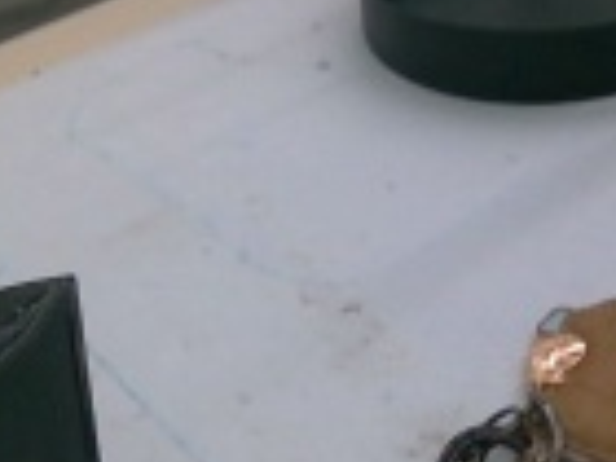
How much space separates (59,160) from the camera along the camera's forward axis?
1.171ft

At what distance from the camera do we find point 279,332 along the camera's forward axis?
267 mm

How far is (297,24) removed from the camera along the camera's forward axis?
416mm

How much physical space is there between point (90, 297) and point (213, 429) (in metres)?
0.071

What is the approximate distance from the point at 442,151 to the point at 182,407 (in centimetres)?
12.9

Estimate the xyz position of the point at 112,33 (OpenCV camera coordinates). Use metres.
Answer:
(-0.091, -0.094, 0.476)

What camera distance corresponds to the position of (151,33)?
1.405ft

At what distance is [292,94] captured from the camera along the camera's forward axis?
1.212 feet

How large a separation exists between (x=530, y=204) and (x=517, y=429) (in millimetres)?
99

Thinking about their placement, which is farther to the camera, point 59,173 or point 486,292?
point 59,173

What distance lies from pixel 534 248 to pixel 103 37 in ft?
0.897

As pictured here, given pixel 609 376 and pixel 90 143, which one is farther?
pixel 90 143

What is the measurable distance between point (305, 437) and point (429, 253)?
0.244ft

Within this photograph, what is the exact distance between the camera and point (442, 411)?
23.4 centimetres

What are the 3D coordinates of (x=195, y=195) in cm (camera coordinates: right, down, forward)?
(-3.6, -1.1, 32.6)

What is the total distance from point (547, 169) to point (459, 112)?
4.8 centimetres

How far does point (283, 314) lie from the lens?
272 millimetres

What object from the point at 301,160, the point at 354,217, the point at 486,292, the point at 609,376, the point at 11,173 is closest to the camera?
the point at 609,376

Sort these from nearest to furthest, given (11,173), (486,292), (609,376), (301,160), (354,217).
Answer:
(609,376)
(486,292)
(354,217)
(301,160)
(11,173)

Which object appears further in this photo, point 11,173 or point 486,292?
point 11,173

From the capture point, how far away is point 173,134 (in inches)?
14.15

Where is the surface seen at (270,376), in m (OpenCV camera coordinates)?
(-0.009, 0.038, 0.254)

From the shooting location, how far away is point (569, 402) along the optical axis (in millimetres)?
218
